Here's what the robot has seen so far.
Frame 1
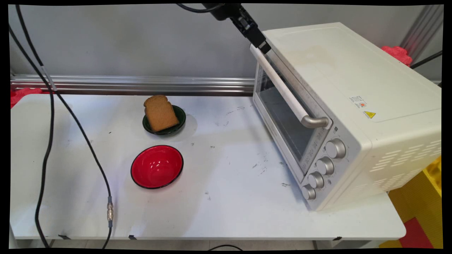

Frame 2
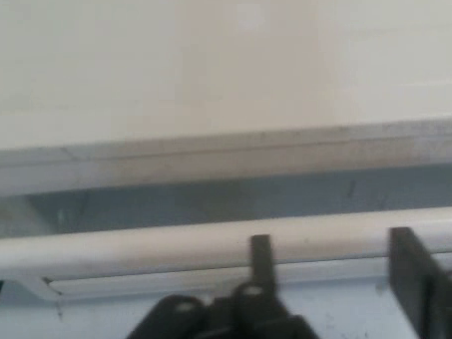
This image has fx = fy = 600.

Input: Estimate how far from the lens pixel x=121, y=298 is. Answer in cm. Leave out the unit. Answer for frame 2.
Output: 56.9
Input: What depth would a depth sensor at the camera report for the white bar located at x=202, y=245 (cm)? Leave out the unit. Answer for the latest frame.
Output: 29.5
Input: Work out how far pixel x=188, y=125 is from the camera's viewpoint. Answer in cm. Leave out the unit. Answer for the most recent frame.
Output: 30.2
